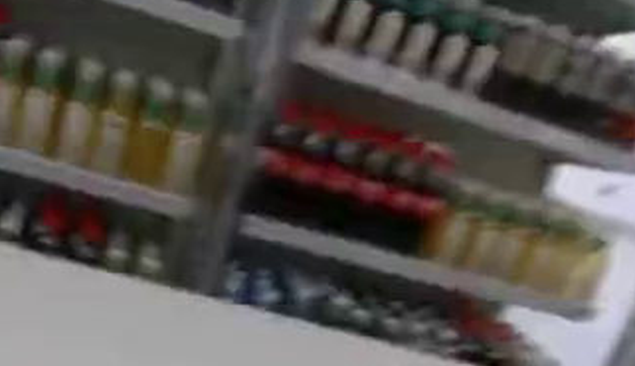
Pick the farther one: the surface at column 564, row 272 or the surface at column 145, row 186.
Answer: the surface at column 564, row 272
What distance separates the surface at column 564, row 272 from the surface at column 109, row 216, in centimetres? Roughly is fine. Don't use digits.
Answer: one hundred six centimetres
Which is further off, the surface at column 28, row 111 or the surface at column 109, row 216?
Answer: the surface at column 109, row 216
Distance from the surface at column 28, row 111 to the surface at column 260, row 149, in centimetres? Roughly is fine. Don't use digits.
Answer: forty-five centimetres
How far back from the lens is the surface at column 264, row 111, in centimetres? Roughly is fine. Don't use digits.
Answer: one hundred twenty-one centimetres
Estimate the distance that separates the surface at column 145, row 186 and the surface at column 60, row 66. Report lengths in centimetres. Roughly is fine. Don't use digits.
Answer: twenty-nine centimetres
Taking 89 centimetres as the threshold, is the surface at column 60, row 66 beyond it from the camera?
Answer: yes
